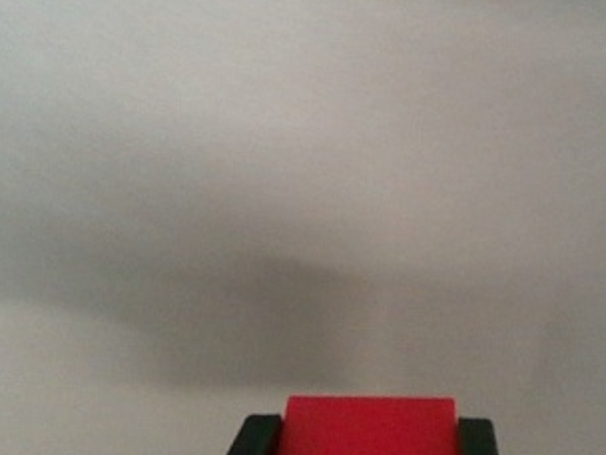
depth of the spot at (553, 294): 18.9 cm.
the spot at (569, 428) farther than the spot at (515, 66) by: 4.4 cm.
distance camera to the spot at (521, 284): 18.9 cm.
